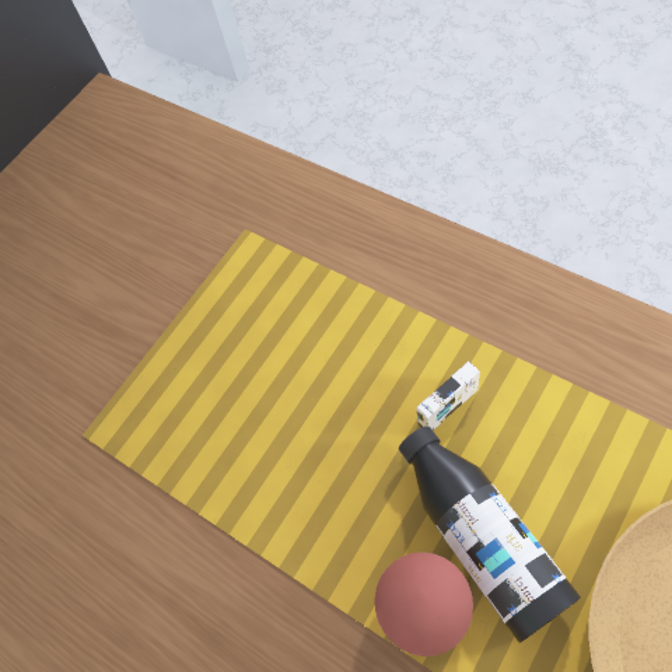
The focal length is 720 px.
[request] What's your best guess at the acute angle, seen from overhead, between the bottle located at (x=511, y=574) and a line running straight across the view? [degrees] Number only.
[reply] 58
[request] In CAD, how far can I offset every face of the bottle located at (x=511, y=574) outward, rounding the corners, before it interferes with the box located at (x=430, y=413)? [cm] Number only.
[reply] 0.4
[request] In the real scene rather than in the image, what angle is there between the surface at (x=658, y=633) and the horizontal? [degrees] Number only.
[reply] 0
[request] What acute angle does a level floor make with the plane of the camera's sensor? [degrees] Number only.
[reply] 29
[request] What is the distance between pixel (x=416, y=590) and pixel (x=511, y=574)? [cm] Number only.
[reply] 6.5
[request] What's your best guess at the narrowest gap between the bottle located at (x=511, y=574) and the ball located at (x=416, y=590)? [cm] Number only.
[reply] 0.6
